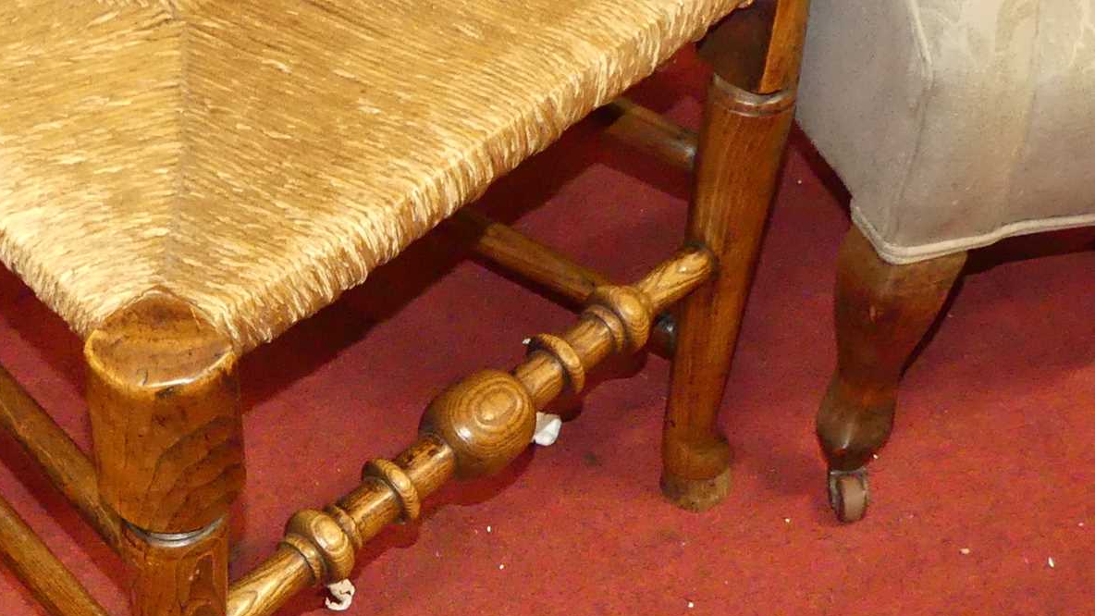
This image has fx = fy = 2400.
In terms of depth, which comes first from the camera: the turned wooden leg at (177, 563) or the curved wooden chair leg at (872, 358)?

the turned wooden leg

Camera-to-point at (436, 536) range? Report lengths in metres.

1.90 metres

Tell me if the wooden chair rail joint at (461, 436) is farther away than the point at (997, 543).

nope

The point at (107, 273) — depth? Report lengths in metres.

1.32 metres

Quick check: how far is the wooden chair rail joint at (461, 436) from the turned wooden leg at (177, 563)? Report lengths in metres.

0.26 metres

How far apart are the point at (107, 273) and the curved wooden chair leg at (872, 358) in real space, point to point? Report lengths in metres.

0.67 metres

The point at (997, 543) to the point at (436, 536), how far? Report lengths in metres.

0.44 metres

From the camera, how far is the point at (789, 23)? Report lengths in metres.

1.58 metres

